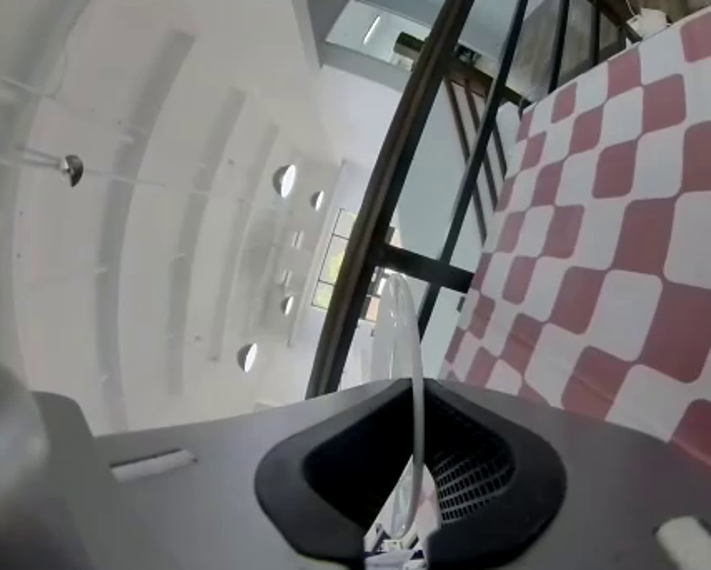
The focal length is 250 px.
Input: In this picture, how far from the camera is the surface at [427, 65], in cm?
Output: Depth: 47.2 centimetres.
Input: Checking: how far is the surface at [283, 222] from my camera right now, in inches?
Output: I'd estimate 222.4 inches.
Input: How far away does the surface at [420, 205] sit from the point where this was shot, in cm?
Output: Roughly 191.6 centimetres.
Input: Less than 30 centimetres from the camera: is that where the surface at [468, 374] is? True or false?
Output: False.
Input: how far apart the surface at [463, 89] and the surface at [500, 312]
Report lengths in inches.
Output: Around 93.9 inches, point to point.
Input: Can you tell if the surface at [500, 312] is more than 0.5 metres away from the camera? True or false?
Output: False.
